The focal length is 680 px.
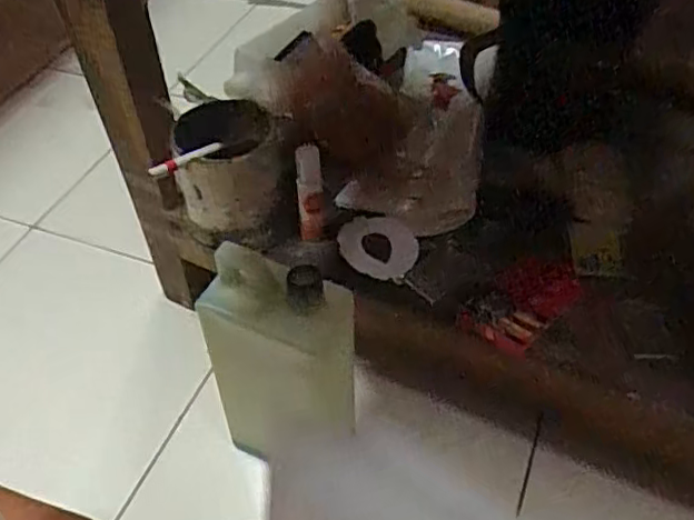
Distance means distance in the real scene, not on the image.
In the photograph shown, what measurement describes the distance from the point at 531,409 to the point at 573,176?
0.20m

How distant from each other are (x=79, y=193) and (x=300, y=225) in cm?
37.7

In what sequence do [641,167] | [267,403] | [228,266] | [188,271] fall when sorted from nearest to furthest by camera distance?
[228,266] < [267,403] < [641,167] < [188,271]

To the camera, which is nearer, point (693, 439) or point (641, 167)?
point (693, 439)

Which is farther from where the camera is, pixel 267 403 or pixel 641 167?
pixel 641 167

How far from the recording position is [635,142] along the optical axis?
22.02 inches

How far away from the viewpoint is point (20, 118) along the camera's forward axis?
1.06 meters

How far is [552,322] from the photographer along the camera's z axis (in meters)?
0.49

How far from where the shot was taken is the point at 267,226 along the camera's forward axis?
56.8cm

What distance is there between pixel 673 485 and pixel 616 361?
0.371 feet

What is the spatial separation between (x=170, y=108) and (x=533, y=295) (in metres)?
0.32

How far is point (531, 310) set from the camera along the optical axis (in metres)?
0.49

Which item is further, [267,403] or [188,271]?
[188,271]

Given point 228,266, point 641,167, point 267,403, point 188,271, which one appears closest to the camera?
point 228,266

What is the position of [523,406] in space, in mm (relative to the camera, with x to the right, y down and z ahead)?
(130, 109, 503)

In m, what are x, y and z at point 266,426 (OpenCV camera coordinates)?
(-0.064, 0.132, 0.530)

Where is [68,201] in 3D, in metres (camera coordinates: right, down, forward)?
(-0.341, -0.071, 0.815)

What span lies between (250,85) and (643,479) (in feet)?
1.67

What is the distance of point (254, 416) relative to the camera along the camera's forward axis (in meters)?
0.53

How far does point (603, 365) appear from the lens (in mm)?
481

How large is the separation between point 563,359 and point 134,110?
383 mm

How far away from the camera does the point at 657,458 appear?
500 millimetres

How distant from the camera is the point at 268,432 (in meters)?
0.53
